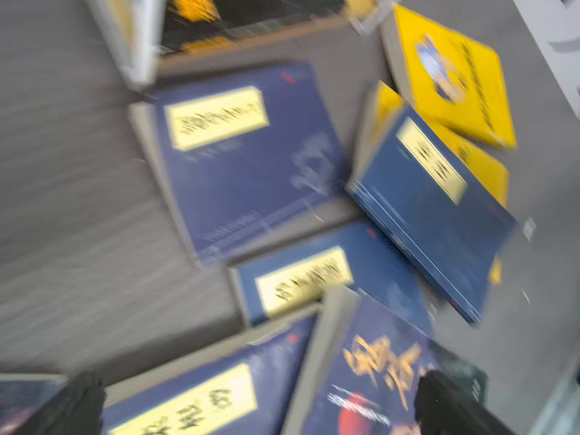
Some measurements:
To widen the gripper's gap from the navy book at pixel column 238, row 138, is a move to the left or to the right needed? right
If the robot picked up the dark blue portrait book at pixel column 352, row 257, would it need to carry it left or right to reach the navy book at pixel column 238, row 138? left
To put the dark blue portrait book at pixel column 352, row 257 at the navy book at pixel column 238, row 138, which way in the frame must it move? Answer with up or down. up
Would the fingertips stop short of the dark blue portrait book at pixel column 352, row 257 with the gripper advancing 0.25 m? no
